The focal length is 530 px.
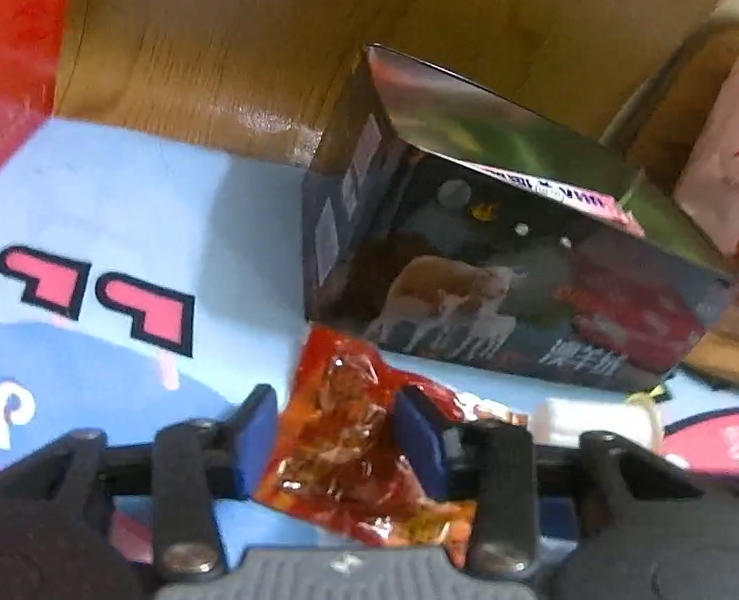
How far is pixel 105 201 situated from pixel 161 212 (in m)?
0.025

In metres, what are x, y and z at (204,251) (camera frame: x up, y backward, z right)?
(0.019, -0.203, -0.066)

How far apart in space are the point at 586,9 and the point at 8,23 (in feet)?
0.975

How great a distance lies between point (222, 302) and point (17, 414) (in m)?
0.086

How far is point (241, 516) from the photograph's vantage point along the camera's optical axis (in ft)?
0.444

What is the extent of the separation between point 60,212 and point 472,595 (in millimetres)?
199

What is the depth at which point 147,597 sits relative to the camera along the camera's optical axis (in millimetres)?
53

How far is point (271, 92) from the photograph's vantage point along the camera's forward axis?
278 mm

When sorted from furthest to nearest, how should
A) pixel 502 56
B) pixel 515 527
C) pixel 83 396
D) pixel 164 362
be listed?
pixel 502 56, pixel 164 362, pixel 83 396, pixel 515 527

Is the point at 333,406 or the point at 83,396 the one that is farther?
the point at 333,406

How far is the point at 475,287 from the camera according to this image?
192 millimetres

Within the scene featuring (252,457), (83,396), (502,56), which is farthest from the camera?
(502,56)

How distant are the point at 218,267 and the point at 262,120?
11.9 centimetres

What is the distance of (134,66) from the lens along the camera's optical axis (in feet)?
0.812

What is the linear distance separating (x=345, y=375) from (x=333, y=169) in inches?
3.55

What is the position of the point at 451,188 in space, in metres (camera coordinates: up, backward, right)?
(0.035, -0.163, 0.026)

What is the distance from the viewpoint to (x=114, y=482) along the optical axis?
86 mm

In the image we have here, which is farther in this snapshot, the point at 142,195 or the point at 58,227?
the point at 142,195

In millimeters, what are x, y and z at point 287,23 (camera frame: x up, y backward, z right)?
(147, -252, -43)

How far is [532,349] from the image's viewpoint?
22.1cm

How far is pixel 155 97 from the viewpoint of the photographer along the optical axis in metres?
0.260

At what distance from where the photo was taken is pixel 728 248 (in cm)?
32.3

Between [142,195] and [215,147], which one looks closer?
[142,195]
